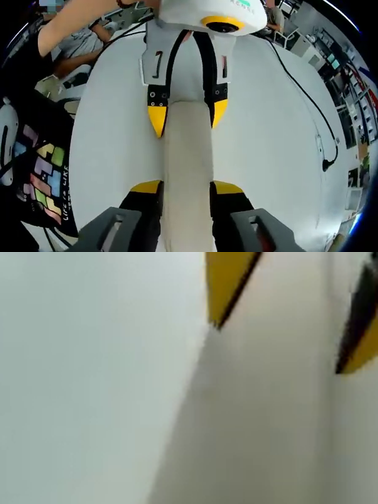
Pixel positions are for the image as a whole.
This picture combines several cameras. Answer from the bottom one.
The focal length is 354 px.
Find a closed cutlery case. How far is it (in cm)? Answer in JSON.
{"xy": [250, 459], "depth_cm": 10.9}
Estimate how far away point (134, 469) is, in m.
0.134
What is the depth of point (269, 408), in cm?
12.3
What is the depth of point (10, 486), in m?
0.120
